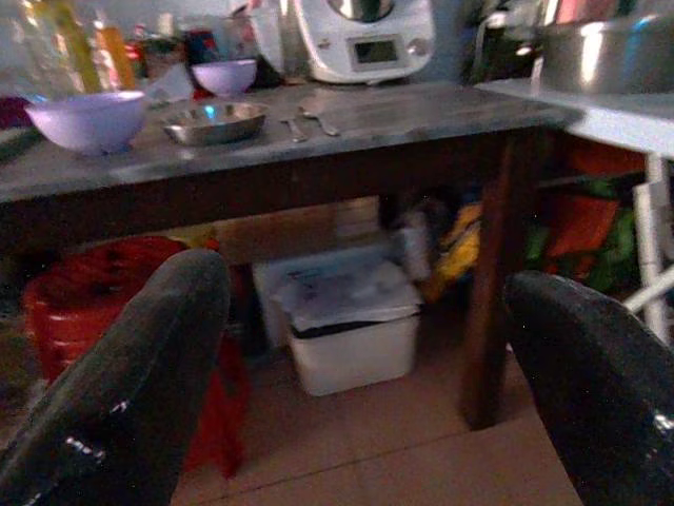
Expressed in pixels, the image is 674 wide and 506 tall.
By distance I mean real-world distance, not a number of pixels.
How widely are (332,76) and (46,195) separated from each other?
0.581 m

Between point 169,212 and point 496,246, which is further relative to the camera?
point 496,246

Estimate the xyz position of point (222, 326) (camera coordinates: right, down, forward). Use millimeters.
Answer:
(-26, 16, 97)

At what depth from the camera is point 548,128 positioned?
589 millimetres

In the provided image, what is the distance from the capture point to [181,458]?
74 mm

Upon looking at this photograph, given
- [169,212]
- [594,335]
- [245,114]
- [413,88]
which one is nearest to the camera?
[594,335]

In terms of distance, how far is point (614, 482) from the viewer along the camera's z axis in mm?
65

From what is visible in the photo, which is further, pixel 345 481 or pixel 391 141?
pixel 345 481

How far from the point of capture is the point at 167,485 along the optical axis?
7.0 centimetres

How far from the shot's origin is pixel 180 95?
3.056ft

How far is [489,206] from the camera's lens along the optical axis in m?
0.692

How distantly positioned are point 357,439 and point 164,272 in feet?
3.312

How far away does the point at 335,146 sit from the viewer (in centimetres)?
53.4

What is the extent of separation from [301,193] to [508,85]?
0.521 m

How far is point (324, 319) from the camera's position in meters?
0.966

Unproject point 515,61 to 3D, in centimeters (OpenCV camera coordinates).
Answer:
(41.4, -44.9, 99.0)

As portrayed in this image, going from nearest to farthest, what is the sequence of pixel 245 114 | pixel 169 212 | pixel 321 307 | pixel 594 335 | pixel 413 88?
pixel 594 335 < pixel 169 212 < pixel 245 114 < pixel 413 88 < pixel 321 307

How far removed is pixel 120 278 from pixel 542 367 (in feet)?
2.865

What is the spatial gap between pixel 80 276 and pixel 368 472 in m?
0.719

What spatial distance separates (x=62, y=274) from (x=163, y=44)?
1.709 ft

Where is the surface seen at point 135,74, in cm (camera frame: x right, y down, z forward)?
(-44.0, -38.8, 91.7)

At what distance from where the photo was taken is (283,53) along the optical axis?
1051mm

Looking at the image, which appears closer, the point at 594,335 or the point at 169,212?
the point at 594,335
